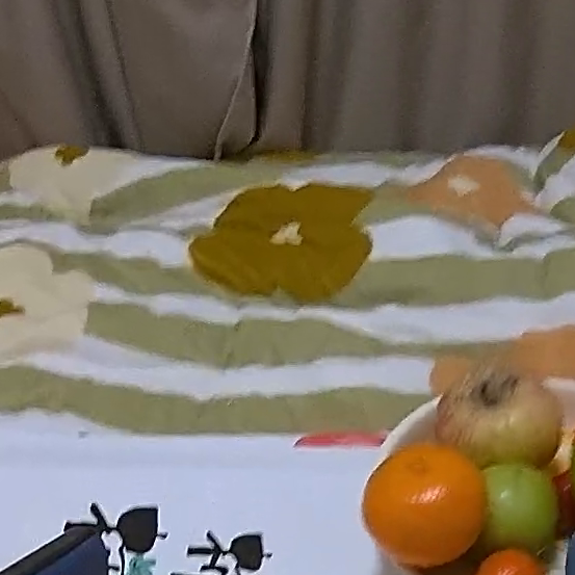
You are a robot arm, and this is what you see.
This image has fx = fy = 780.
The large orange at 425,494 width?
Options: 10.3 centimeters | 34.9 centimeters | 19.0 centimeters | 5.6 centimeters
5.6 centimeters
What distance is there between the large orange at 425,494 and the smaller green apple at 523,508?
Options: 2.8 centimeters | 6.0 centimeters
6.0 centimeters
What distance is the smaller green apple at 523,508 from the camera at?
Options: 36.8 centimeters | 20.8 centimeters | 65.2 centimeters
36.8 centimeters
What's the z-distance of the large orange at 425,494 from the camera?
Options: 13.6 centimeters | 21.6 centimeters | 34.2 centimeters
34.2 centimeters
